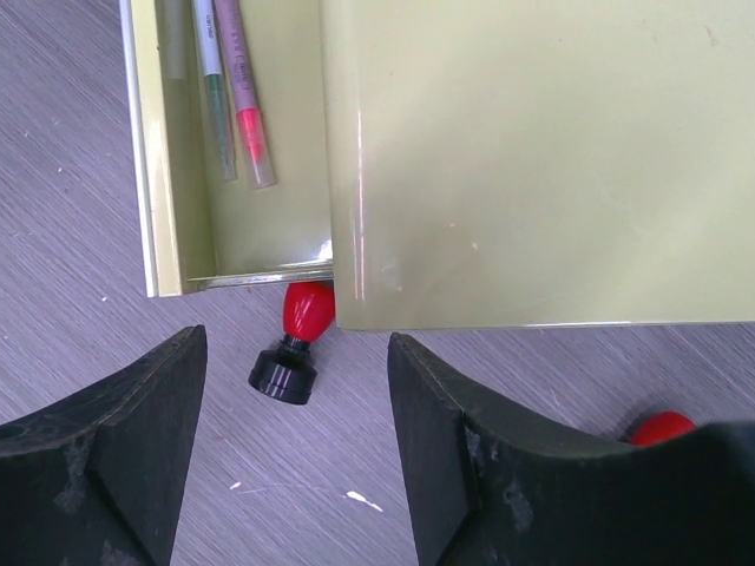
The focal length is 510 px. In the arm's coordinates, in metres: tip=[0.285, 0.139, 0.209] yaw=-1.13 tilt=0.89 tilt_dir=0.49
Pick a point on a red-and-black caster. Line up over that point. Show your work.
Red-and-black caster: at (281, 377)
Spot straight below the gripper: (312, 313)
Gap right in the image ≈ -0.018 m
Gap up in the image ≈ -0.039 m
Image right, in the arm's axes = (cos(yaw), sin(yaw)) = (cos(-1.13), sin(-1.13)) = (0.427, -0.904)
Image up, in the arm's axes = (-sin(yaw), cos(yaw)) = (0.904, 0.427)
Move = gap right × image right + gap up × image up = -0.018 × (0.427, -0.904) + (-0.039) × (0.904, 0.427) = (-0.043, 0.000) m
Target = tip + move = (0.285, 0.139) + (-0.043, 0.000) = (0.242, 0.139) m
Distance to move = √((-0.043)² + 0.000²) = 0.043 m
Lined up already (within 0.02 m)? 0.043 ≥ 0.02, so no
